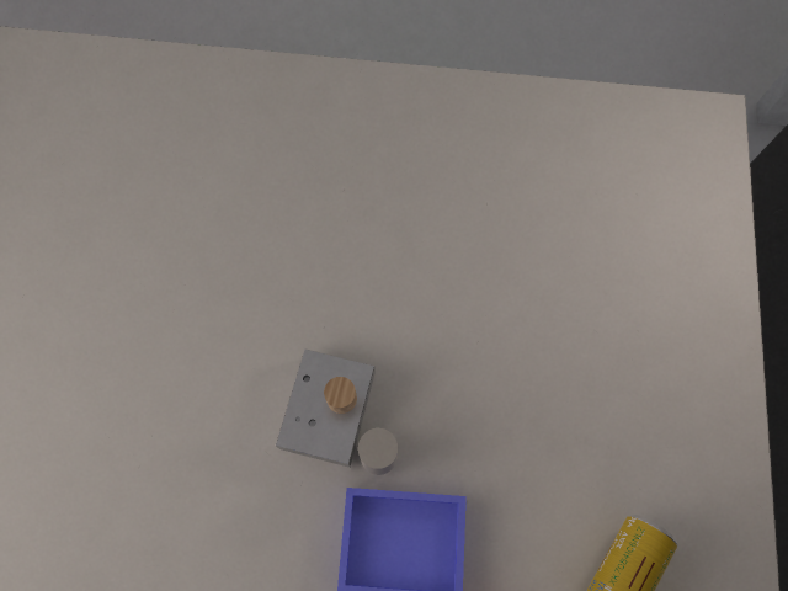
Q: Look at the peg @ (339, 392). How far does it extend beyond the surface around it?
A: Roughly 35 millimeters.
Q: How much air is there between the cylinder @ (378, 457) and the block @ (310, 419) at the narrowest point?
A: Roughly 7 millimeters.
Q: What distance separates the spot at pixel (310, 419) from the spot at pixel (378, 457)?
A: Roughly 91 millimeters.
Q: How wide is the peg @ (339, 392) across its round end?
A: Roughly 32 millimeters.
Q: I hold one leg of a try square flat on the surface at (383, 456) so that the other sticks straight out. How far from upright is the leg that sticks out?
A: Roughly 0 degrees.
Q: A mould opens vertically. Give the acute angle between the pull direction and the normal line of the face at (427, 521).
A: Roughly 0 degrees.
